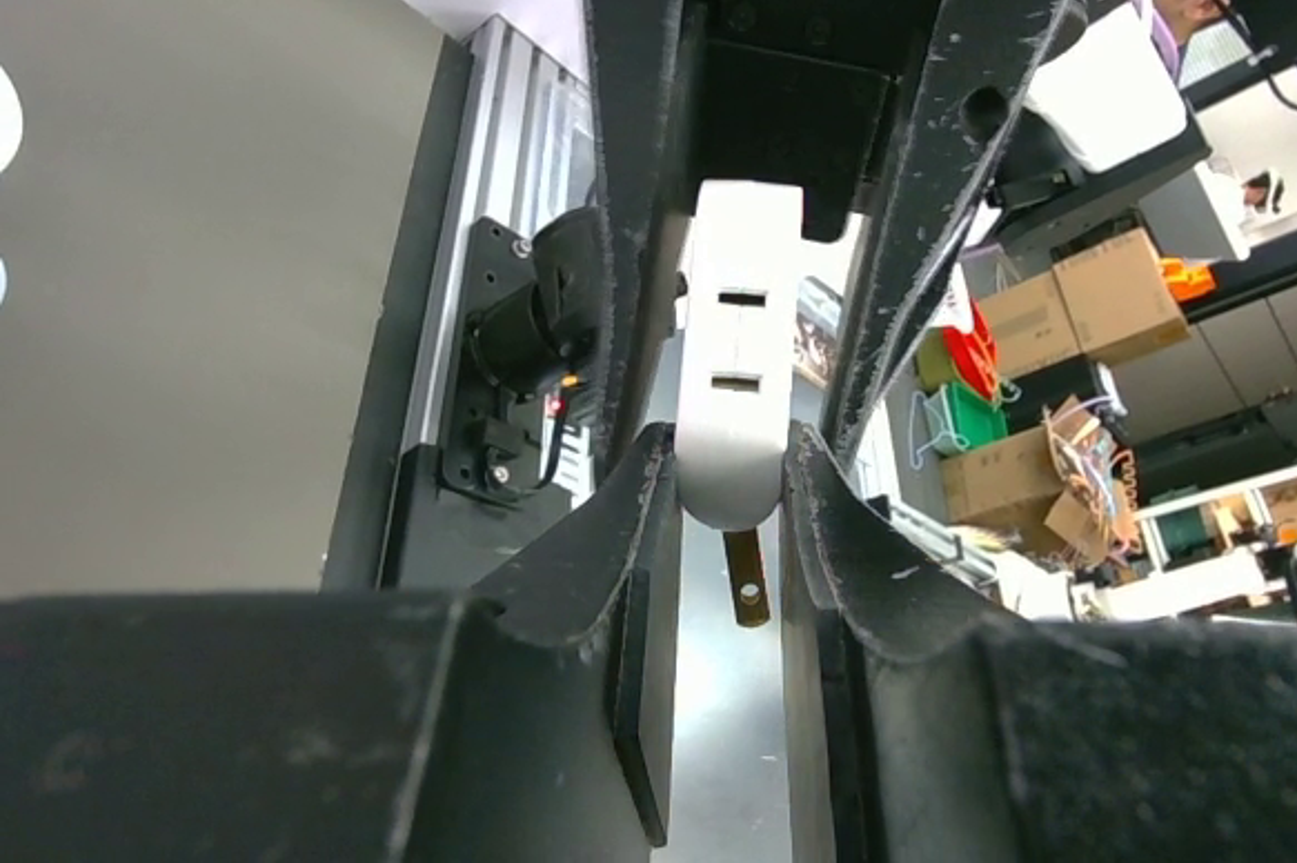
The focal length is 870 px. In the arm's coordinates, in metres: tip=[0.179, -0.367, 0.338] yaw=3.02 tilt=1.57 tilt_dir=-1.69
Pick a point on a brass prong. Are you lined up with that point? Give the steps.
Brass prong: pixel (753, 579)
Spot straight below the gripper: (58, 758)
Error right in the image ≈ 0.010 m
Error up in the image ≈ -0.021 m, after correcting for the viewing angle (in raw pixels, the point is above the landing spot)
Image right, in the arm's axes = (cos(yaw), sin(yaw)) = (cos(3.02), sin(3.02)) = (-0.993, 0.121)
Image up, in the arm's axes = (-sin(yaw), cos(yaw)) = (-0.121, -0.993)
Move = error right × image right + error up × image up = 0.010 × (-0.993, 0.121) + (-0.021) × (-0.121, -0.993) = (-0.007, 0.022) m
New position = tip + move = (0.179, -0.367) + (-0.007, 0.022) = (0.172, -0.345) m
Distance to move = √((-0.007)² + 0.022²) = 0.023 m
Lined up (within 0.02 m)? 0.023 ≥ 0.02, so no
